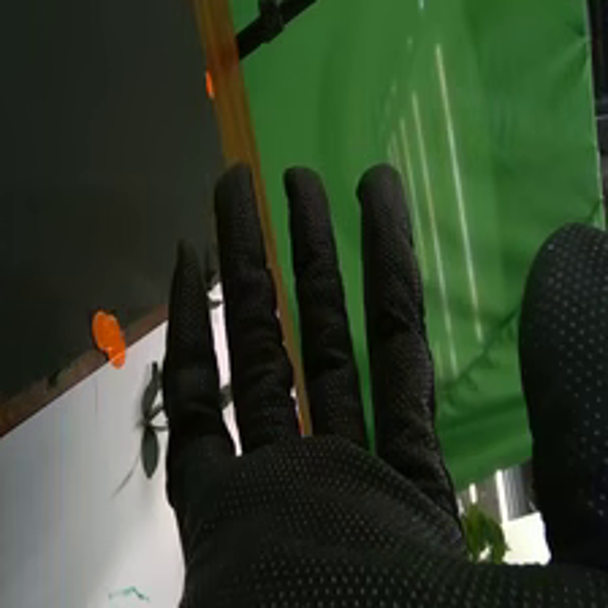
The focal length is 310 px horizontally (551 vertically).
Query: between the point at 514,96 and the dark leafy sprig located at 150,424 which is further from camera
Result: the point at 514,96
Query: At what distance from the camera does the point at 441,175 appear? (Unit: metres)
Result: 1.206 metres
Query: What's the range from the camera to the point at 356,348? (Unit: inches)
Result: 51.6 inches
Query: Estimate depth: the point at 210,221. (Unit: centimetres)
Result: 29.6 centimetres
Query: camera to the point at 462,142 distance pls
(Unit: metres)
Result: 1.180 metres
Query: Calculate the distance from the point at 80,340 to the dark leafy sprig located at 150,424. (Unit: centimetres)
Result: 5.0 centimetres
